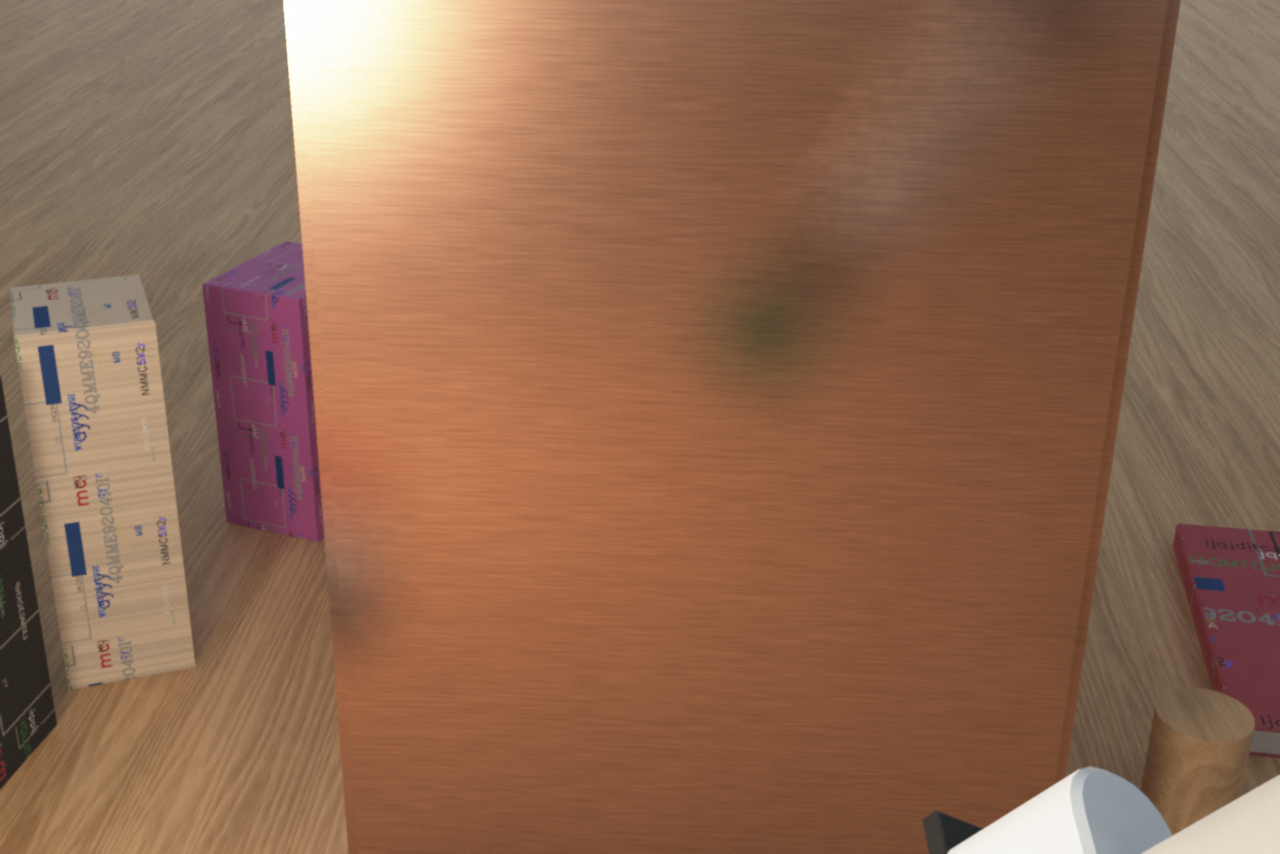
Between the cylinder at <1196, 754> and the spot at pixel <1219, 587>, the one more in the foreground is the cylinder at <1196, 754>.
Out of the spot at pixel <283, 186> and the spot at pixel <129, 622>, the one further from the camera is the spot at pixel <283, 186>.
Comparing how far the box at <104, 477> and the spot at pixel <1058, 536> are from the camera, the nearer is the spot at pixel <1058, 536>.
From the viewpoint of this photo, the spot at pixel <493, 29> is 59.2 centimetres away.
The camera's distance to the spot at pixel <114, 267> comes out to 150.7 centimetres.
